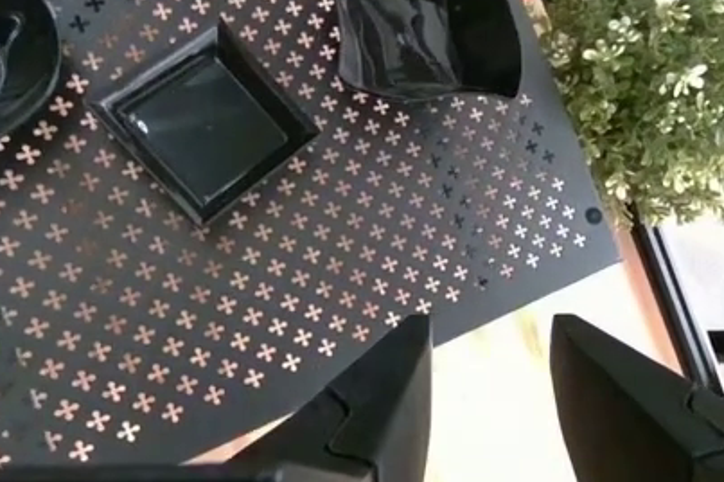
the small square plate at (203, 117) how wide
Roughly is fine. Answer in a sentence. The small square plate at (203, 117) measures 6 centimetres across.
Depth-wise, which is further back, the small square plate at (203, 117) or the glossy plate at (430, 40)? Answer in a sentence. Of the small square plate at (203, 117) and the glossy plate at (430, 40), the camera is farther from the glossy plate.
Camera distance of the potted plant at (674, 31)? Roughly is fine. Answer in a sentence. The distance between the camera and the potted plant at (674, 31) comes out to 31 centimetres.
